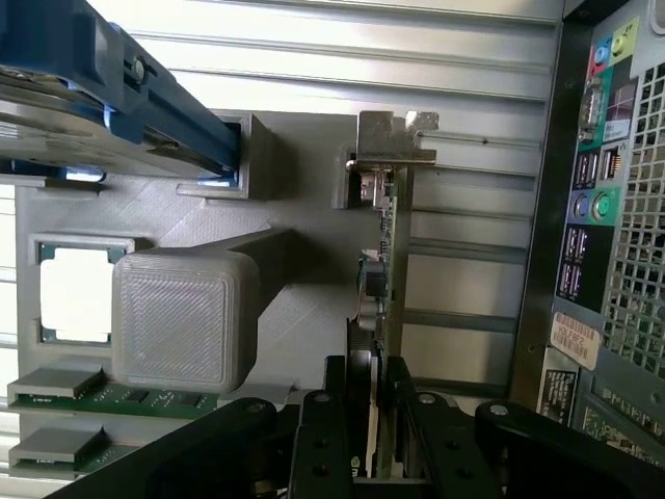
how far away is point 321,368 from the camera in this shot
Approximately 22.8 cm

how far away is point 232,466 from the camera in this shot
Approximately 9.2 cm

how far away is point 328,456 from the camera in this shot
Approximately 7.9 cm

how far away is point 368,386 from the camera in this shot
Approximately 14.1 cm

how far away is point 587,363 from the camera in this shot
Approximately 17.6 cm

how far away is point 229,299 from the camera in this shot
Approximately 8.2 cm

